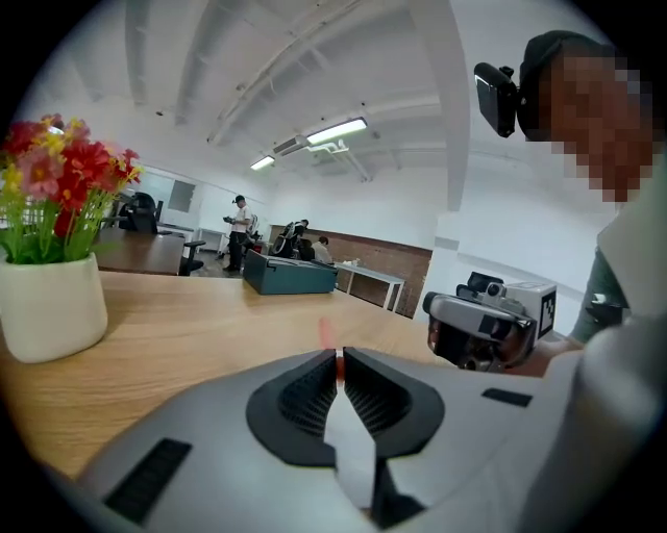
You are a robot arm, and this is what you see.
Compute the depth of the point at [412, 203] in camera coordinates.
About 2.79 metres
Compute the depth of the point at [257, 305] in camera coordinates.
About 0.26 metres
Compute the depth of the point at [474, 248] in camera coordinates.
About 2.13 metres
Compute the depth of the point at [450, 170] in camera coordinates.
About 1.34 metres
